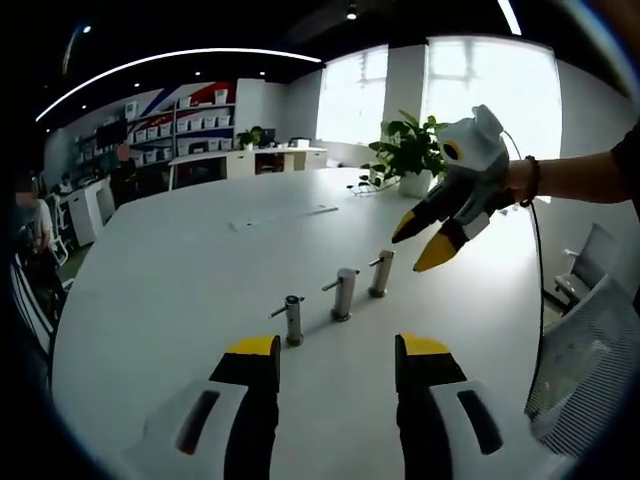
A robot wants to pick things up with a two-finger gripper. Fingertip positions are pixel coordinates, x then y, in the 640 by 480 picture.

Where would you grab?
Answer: [[279, 303], [300, 345]]

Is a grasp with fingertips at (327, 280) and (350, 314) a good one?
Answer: Yes

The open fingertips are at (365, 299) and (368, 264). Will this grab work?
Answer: No

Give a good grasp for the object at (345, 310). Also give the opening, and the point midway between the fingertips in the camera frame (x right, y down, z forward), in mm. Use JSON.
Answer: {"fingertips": [[314, 304], [361, 289]], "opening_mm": 61, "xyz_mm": [7, 59, 231]}

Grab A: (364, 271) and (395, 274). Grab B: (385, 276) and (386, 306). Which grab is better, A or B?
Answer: A

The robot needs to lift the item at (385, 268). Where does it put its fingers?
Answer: [[363, 273], [395, 269]]

